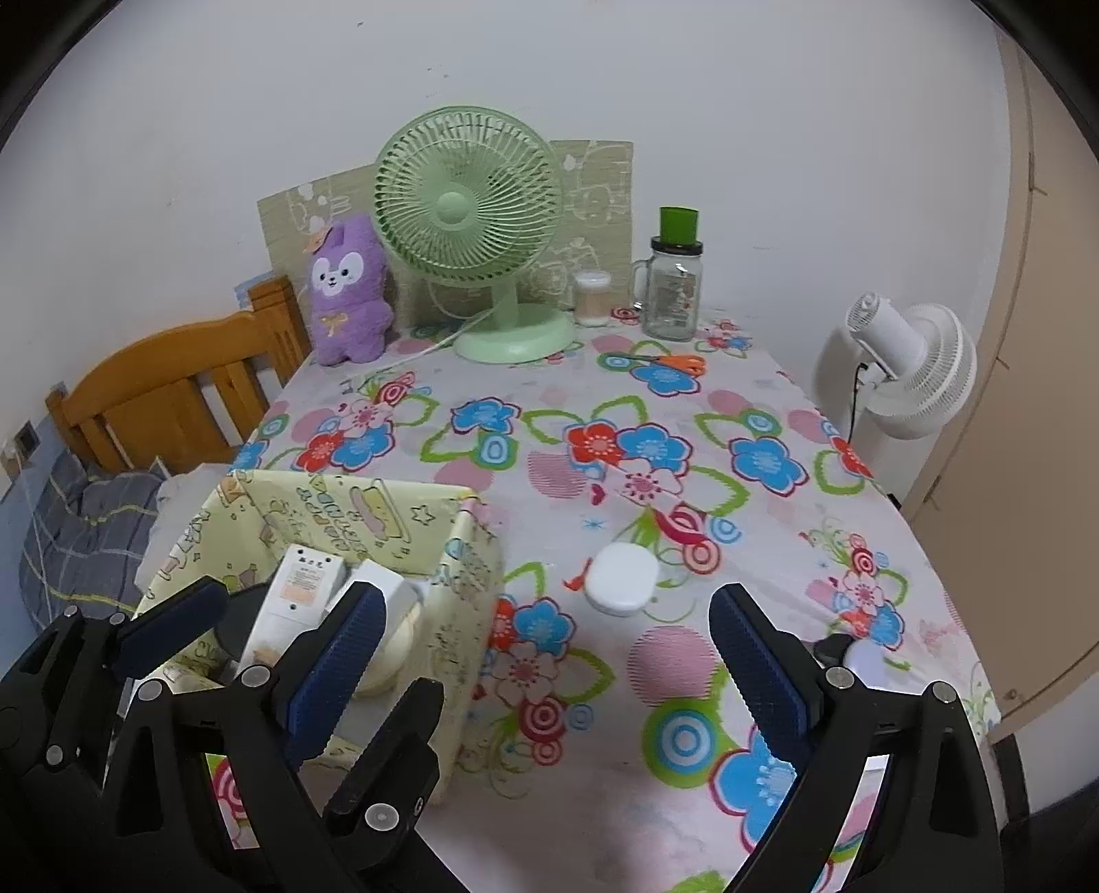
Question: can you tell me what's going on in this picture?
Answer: a black gripper is held over a table with an open box of odds and ends, a fan, a stuffed toy, a jar and a pair of scissors on it.

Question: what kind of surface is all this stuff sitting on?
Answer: it's on a table covered with a colorful flower-print cloth.

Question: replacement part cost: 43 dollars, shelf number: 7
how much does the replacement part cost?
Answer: the replacement part costs 43 dollars.

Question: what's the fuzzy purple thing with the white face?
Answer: a plush toy

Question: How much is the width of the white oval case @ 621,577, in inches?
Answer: In reality, the white oval case @ 621,577 is 1.9 inches wide.

